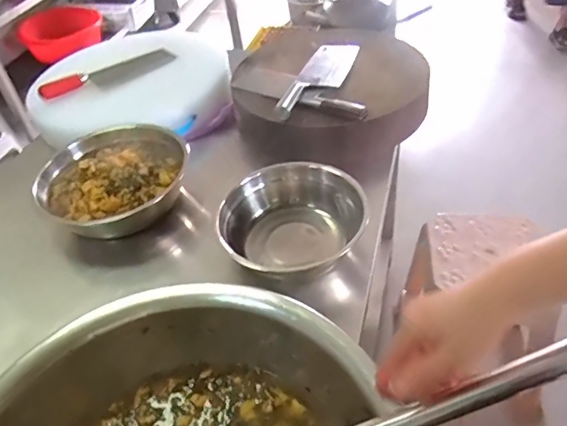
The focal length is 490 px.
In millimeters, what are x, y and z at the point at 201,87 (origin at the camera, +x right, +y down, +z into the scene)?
(-197, -303, 1168)

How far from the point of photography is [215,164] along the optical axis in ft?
3.419

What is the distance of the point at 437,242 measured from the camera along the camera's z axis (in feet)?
3.869

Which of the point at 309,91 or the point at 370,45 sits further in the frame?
the point at 370,45

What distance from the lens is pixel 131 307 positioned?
1.762 feet

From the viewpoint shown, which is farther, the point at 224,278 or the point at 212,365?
the point at 224,278

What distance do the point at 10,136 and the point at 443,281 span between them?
205.2 centimetres

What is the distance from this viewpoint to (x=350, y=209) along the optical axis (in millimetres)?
783

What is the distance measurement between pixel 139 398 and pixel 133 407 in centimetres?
1.1

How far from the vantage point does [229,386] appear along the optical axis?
0.566 metres

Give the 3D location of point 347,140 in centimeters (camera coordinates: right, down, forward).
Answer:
(13.2, -14.9, 100.0)

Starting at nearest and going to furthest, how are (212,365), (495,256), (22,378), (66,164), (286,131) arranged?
(22,378) → (212,365) → (66,164) → (286,131) → (495,256)

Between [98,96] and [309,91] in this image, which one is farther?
[98,96]

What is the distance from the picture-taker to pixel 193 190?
102.2 cm

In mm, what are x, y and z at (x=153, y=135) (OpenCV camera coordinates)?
(-240, -143, 898)

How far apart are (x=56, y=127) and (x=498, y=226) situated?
1032 millimetres

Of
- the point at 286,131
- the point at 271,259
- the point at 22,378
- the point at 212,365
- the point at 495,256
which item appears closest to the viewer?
the point at 22,378

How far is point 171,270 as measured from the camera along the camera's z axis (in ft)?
2.995

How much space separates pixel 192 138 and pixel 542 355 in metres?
0.806

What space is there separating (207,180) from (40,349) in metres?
0.570

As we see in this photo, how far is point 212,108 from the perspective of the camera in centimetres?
104.4

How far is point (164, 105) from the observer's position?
115.4 centimetres

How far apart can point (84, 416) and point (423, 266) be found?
0.853 meters
